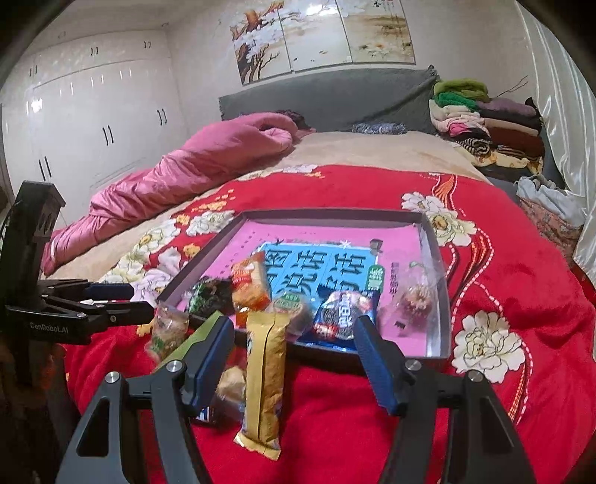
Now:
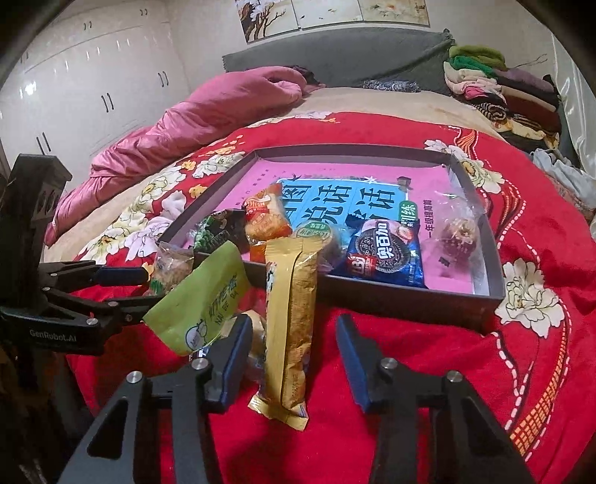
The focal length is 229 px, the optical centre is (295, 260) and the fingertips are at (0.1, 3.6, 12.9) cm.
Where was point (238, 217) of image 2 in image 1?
[226, 285]
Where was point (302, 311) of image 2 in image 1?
[273, 370]
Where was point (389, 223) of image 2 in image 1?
[351, 294]
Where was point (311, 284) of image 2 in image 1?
[280, 350]
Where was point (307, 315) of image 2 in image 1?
[277, 374]
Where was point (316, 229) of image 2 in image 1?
[289, 300]
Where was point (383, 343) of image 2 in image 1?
[338, 396]
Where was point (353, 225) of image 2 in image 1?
[322, 294]
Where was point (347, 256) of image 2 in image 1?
[313, 325]
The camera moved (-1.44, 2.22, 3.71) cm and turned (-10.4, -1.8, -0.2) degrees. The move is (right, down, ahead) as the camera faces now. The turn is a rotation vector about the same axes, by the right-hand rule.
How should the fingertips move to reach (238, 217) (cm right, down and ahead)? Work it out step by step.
In image 1: (226, 285)
Lens distortion: too large to triangulate
Depth by eye ≈ 19.6 cm
Right of the camera ≈ -5.0 cm
Down from the camera ≈ -3.8 cm
Offset = (right, down, depth) - fingertips = (-5.0, -3.8, 19.6) - (0.1, 3.6, 12.9) = (-5.1, -7.4, 6.7) cm
Between the fingers? no
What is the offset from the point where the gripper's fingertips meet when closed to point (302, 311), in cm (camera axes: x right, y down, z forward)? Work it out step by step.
In image 1: (273, 370)
Lens distortion: small
Corrected for the turn = (273, 370) rotated by (10.4, 1.8, 0.2) degrees = (281, 322)
Disparity in x = 281 - 302 = -21 px
Pixels from centre = 281 - 295 = -14 px
Depth = (focal length × move right - pixels from centre × move ahead) / disparity = (229 × (-1.44) - (-14) × 3.71) / (-21) = (-329.76 - (-51.94)) / (-21) = -277.82 / (-21) = 13.2 cm
Right of the camera = (x - centre x) × depth / focal length = (302 - 295) × 13.2 / 229 = 0.4 cm
Down from the camera = (y - centre y) × depth / focal length = (311 - 260) × 13.2 / 229 = 2.9 cm
Offset = (right, down, depth) - fingertips = (0.4, 2.9, 13.2) - (0.1, 3.6, 12.9) = (0.3, -0.7, 0.3) cm
Between the fingers? yes
